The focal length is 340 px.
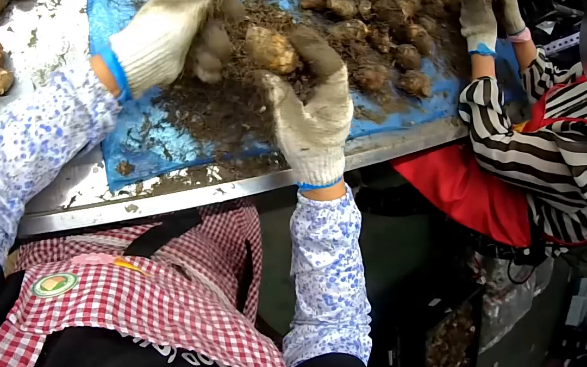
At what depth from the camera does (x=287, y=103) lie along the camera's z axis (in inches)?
11.19

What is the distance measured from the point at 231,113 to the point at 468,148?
560 millimetres

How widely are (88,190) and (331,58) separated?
290 millimetres

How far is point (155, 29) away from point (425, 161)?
2.034 ft

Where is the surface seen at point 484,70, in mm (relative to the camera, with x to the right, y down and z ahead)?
(381, -194, 542)

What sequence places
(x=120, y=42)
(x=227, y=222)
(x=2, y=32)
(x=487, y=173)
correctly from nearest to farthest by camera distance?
(x=120, y=42) → (x=2, y=32) → (x=227, y=222) → (x=487, y=173)

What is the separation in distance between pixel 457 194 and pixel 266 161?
1.641 ft

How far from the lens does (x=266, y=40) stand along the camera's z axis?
10.14 inches

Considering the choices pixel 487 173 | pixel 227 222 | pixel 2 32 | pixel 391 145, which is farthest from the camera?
pixel 487 173

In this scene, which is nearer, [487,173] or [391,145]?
[391,145]

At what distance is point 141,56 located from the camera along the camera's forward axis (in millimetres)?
240

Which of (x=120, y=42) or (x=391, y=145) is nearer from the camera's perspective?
(x=120, y=42)

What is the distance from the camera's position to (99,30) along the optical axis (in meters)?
0.327

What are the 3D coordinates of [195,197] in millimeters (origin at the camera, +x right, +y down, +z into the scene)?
(-107, 16, 359)

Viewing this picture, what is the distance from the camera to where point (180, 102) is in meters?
0.372

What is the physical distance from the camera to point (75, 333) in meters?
0.150

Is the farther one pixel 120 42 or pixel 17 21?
pixel 17 21

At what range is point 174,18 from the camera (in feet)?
0.812

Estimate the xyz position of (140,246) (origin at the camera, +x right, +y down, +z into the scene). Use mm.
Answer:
(-185, 81, 378)

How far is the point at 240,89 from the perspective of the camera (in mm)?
386

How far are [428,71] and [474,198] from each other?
1.003ft

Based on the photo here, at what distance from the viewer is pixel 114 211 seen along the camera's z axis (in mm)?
317

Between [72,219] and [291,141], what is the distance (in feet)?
0.794
